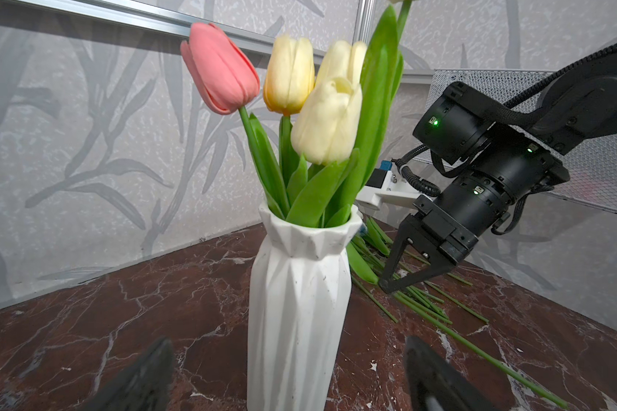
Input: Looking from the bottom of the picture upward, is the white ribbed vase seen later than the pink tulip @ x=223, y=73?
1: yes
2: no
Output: 2
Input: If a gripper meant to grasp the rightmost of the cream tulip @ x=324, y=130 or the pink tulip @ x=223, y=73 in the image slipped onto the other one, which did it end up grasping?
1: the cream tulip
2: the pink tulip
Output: 2
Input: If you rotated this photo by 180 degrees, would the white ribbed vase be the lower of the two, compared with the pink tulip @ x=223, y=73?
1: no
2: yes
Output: 1
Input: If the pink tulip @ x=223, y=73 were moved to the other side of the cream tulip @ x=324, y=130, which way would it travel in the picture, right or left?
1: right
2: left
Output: 1
